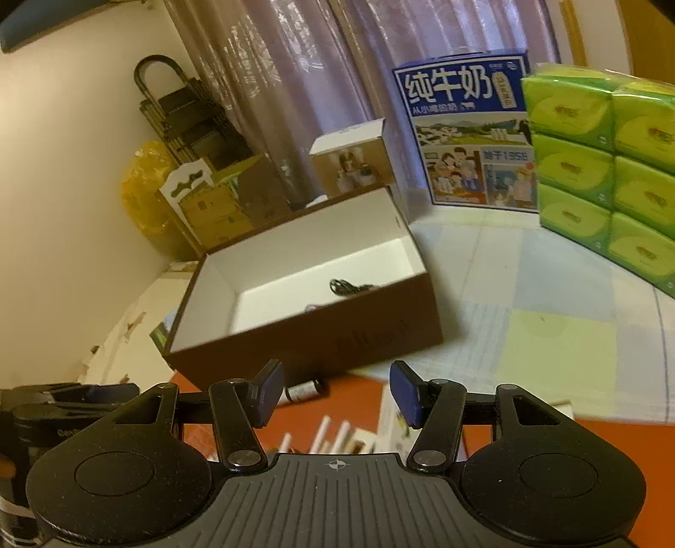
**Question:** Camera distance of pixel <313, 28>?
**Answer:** around 1.092 m

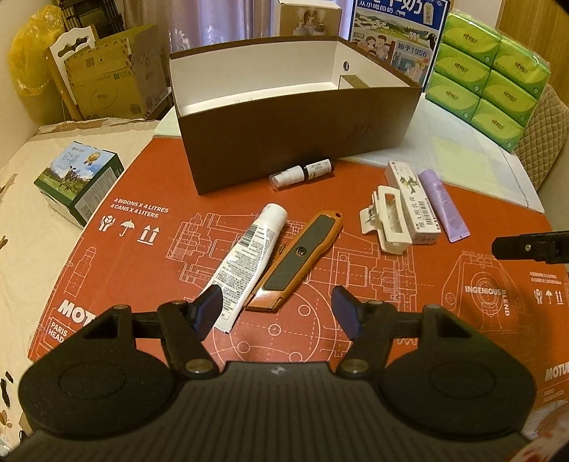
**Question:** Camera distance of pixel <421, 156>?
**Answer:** around 0.395 m

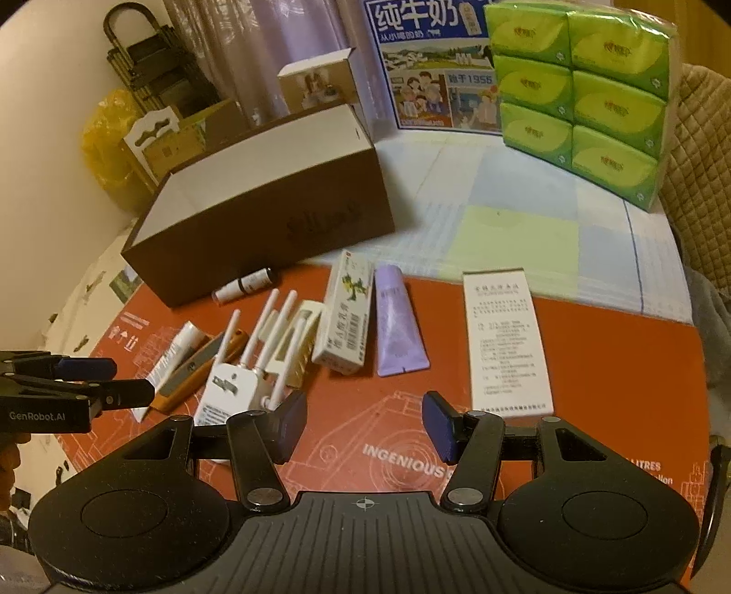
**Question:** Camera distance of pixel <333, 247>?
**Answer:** around 0.417 m

